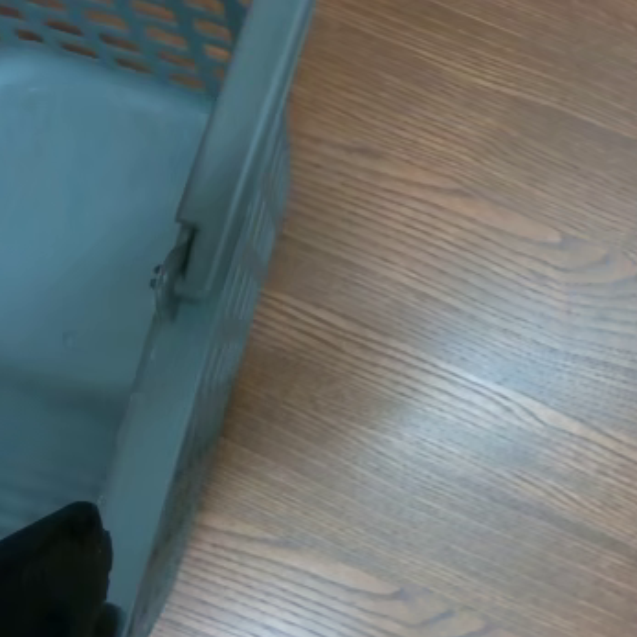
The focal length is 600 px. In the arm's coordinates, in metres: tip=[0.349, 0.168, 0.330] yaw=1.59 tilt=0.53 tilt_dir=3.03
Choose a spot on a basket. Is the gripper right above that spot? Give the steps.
Basket: at (52, 149)
Going straight down, the gripper lands at: (366, 405)
Offset right in the image ~ -0.219 m
Offset up in the image ~ 0.175 m
Image right, in the arm's axes = (cos(yaw), sin(yaw)) = (cos(1.59), sin(1.59)) = (-0.019, 1.000)
Image up, in the arm's axes = (-sin(yaw), cos(yaw)) = (-1.000, -0.019)
Move = offset right * image right + offset up * image up = -0.219 * (-0.019, 1.000) + 0.175 * (-1.000, -0.019) = (-0.171, -0.222) m
Target = tip + move = (0.349, 0.168) + (-0.171, -0.222) = (0.178, -0.054) m
Distance to move = sqrt((-0.171)**2 + (-0.222)**2) = 0.280 m
Lined up (within 0.02 m)? 0.280 >= 0.02, so no
